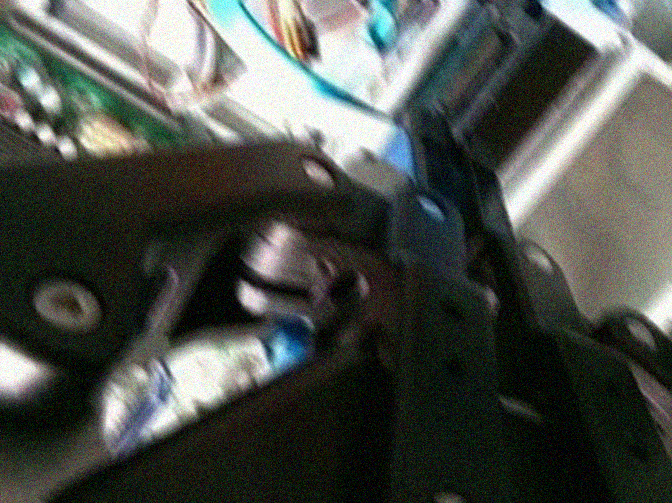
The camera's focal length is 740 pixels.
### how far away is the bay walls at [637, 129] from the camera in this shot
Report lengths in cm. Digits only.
26.3

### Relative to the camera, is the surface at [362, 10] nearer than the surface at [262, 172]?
no

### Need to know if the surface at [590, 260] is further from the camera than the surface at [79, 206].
yes

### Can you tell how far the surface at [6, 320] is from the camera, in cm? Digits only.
7.0

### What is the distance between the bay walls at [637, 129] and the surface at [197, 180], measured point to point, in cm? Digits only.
21.2

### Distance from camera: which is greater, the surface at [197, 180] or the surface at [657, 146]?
surface at [657, 146]

